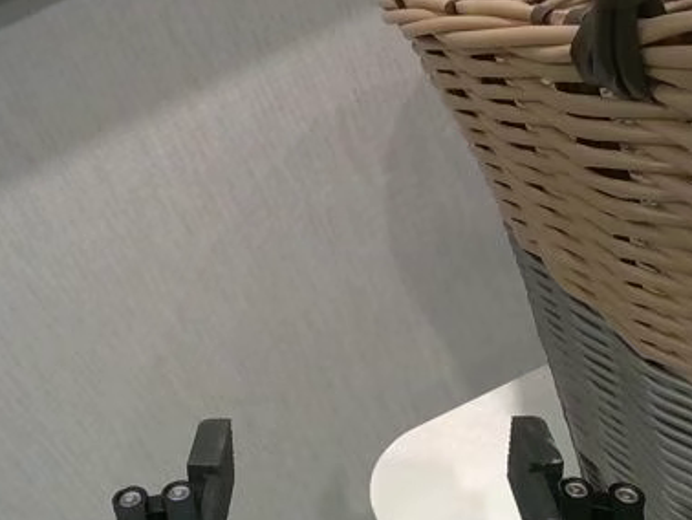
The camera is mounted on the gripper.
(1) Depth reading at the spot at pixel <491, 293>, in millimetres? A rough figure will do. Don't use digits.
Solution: six hundred forty-seven millimetres
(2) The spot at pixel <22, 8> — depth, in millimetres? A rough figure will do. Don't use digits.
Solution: four hundred thirty-five millimetres
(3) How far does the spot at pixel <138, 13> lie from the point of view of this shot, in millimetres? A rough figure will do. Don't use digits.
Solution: four hundred fifty-seven millimetres
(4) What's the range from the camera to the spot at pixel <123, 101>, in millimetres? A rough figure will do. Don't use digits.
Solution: four hundred seventy-eight millimetres
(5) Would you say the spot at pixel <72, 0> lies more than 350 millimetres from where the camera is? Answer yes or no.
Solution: yes
